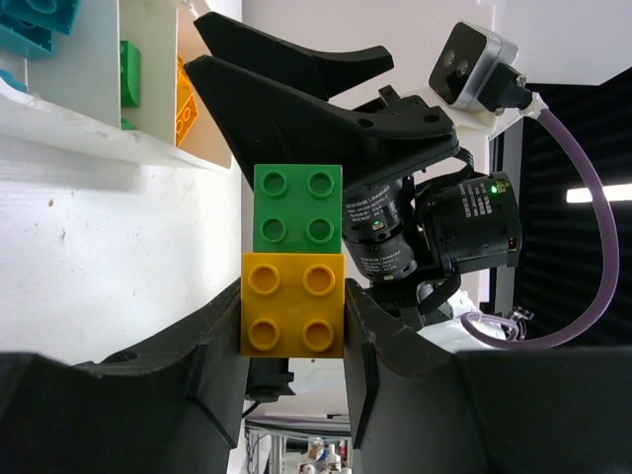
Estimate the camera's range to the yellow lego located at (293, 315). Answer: ~120 mm.
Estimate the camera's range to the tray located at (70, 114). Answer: ~164 mm.
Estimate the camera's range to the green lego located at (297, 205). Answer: ~135 mm.
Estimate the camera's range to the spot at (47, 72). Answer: ~240 mm.
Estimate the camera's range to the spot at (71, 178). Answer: ~296 mm.
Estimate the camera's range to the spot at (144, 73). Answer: ~323 mm.
